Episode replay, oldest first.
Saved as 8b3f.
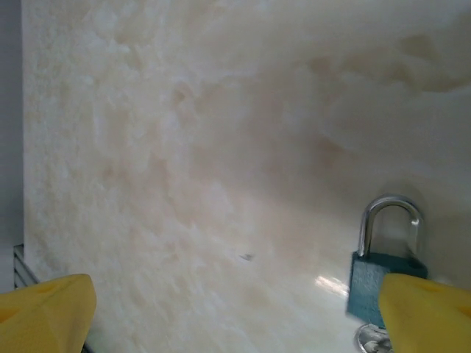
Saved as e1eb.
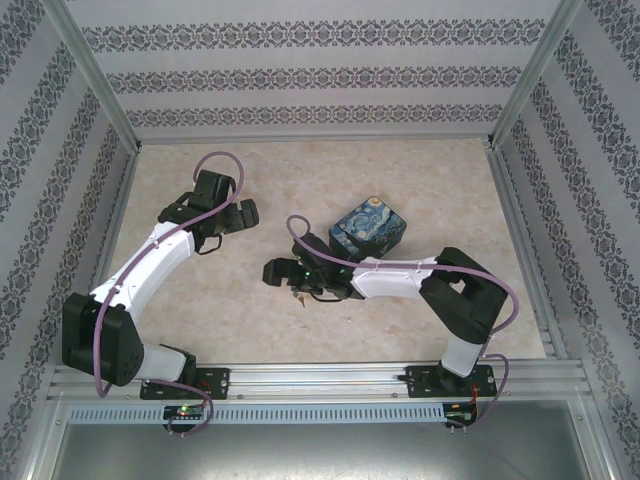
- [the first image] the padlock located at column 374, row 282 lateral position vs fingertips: right by 5.2 centimetres
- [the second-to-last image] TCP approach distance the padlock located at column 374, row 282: 1.1 centimetres
